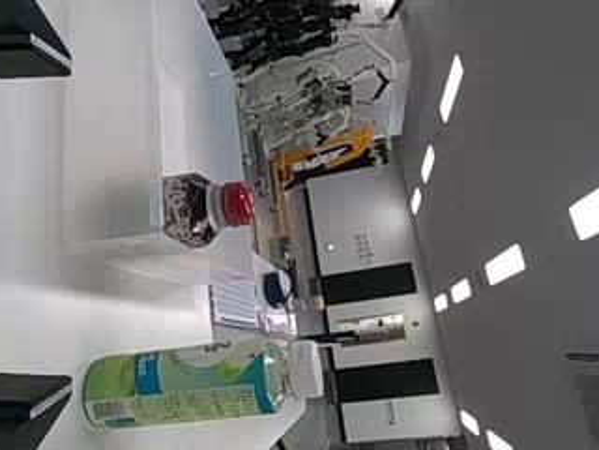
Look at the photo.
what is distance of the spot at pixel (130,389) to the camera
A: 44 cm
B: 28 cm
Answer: B
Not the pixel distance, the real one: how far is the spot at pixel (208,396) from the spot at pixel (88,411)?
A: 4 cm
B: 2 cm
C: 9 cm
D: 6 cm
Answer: C
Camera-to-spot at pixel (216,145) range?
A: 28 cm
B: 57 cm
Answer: B
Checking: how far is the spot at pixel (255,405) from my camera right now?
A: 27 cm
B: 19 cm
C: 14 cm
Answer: A
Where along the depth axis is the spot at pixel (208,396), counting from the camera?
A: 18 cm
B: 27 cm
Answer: B
